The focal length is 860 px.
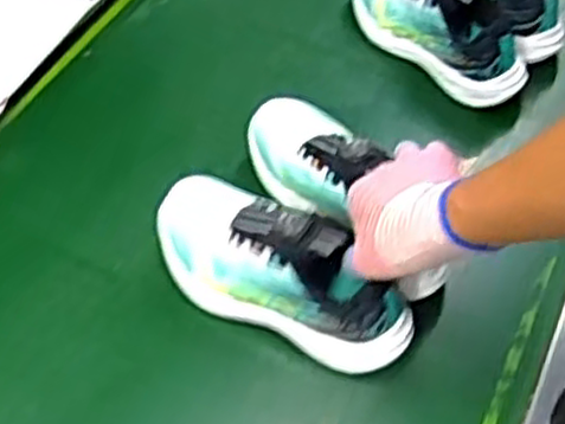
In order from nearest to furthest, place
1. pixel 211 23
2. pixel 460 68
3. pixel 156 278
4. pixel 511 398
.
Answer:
pixel 511 398 < pixel 156 278 < pixel 460 68 < pixel 211 23

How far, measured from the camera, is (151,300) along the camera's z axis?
0.77 metres

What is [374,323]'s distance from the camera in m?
0.68

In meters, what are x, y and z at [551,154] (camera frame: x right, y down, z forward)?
(0.149, -0.031, 0.466)

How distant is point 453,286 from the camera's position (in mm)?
740

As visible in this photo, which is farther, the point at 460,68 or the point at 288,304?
the point at 460,68

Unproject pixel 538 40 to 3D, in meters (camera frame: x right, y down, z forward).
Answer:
(0.271, -0.180, 0.878)

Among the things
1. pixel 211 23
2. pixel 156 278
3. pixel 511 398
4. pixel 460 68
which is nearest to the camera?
pixel 511 398

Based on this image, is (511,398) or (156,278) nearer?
(511,398)

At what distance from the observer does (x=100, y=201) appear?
824 mm

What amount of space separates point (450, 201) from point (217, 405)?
28.9 cm

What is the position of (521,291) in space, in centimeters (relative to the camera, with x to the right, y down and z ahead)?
(21.5, 7.2, 76.8)

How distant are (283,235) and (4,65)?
0.39 metres

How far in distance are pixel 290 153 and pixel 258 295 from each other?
141mm

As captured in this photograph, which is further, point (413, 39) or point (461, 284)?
point (413, 39)

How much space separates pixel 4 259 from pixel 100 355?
12.8 centimetres

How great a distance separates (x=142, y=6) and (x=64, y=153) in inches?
8.84

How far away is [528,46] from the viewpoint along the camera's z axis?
88.2cm

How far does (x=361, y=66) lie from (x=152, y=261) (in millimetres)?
316

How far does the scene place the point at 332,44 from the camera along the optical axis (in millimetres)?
949

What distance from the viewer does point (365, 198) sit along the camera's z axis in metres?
0.66

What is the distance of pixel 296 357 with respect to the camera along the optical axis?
731mm

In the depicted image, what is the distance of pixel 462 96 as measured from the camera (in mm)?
876
